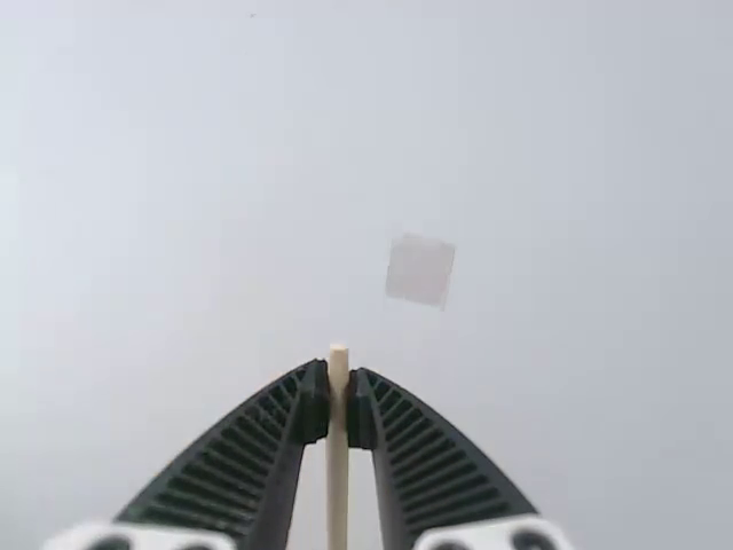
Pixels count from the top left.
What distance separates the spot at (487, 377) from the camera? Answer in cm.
about 48.6 cm

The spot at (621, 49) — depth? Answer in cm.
about 44.8 cm

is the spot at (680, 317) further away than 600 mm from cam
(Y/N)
N

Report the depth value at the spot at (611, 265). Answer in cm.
about 46.5 cm

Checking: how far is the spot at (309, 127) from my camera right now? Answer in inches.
about 18.6 in

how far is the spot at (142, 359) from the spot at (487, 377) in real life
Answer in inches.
about 13.3 in

